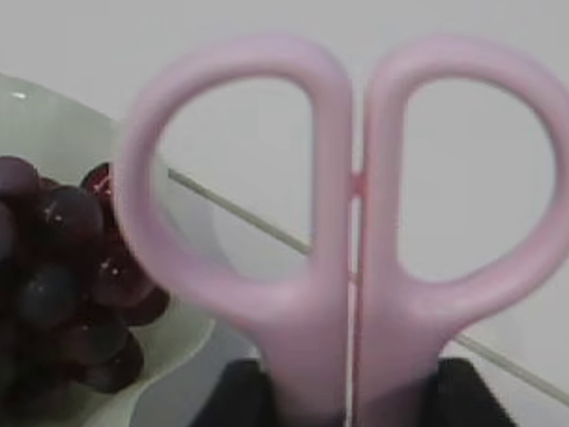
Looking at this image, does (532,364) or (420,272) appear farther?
(420,272)

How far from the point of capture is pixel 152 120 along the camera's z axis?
0.335 feet

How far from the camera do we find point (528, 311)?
0.32 meters

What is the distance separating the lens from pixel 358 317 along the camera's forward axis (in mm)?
112

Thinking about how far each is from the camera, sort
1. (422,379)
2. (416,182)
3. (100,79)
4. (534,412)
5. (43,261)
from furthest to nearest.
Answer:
1. (100,79)
2. (416,182)
3. (534,412)
4. (43,261)
5. (422,379)

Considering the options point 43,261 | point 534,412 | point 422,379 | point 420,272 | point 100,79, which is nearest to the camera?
point 422,379

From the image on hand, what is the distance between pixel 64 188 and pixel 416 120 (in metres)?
0.19

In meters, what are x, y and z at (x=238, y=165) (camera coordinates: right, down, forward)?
(-0.019, -0.020, 0.378)

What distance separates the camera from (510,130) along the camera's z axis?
0.39m

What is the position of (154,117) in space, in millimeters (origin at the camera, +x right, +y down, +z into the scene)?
(-14, -11, 102)

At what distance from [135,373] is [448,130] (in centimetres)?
18.0

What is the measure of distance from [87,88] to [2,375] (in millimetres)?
196

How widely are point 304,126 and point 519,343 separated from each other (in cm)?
13.6

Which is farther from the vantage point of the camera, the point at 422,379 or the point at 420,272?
the point at 420,272

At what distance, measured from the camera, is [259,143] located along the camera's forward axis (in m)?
0.39

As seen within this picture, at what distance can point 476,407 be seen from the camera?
101mm

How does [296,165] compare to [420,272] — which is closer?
[420,272]

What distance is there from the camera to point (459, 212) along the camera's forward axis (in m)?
0.35

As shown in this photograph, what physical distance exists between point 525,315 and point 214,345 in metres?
0.11

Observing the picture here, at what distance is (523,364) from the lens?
12.09 inches

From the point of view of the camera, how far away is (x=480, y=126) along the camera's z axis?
38.9 centimetres

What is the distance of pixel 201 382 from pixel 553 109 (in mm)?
227

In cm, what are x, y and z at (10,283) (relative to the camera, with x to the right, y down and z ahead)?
(-6.9, 1.8, 23.8)
